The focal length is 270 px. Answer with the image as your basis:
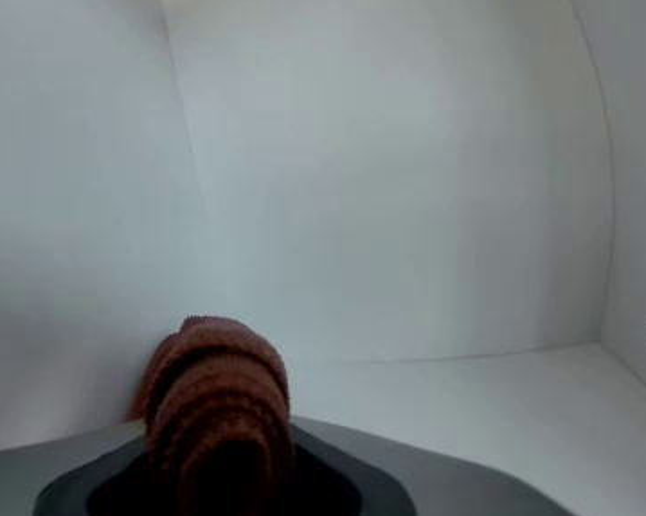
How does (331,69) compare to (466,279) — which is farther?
(466,279)

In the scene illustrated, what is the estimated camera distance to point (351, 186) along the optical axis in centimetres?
17.8

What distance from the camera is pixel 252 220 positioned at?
0.188 m

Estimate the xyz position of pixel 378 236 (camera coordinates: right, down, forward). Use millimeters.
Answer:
(36, -14, 184)

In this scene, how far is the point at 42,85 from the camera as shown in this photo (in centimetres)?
6.7

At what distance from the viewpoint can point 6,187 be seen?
0.177 feet

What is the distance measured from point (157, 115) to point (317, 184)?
0.116 metres

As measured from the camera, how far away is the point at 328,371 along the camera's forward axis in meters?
0.197

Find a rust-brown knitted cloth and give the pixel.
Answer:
[218, 407]

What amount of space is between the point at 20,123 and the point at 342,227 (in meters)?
0.181

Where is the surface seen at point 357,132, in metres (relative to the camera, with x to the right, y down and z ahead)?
(0.024, -0.078, 0.171)

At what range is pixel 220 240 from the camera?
0.636ft

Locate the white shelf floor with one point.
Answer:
(515, 400)

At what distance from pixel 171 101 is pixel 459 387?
10.84 inches

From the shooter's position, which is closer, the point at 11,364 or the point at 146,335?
the point at 11,364

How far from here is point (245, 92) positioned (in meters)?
0.168

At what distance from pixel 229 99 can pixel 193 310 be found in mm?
149

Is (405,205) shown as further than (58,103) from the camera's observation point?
Yes

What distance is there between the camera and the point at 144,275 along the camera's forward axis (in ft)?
0.411
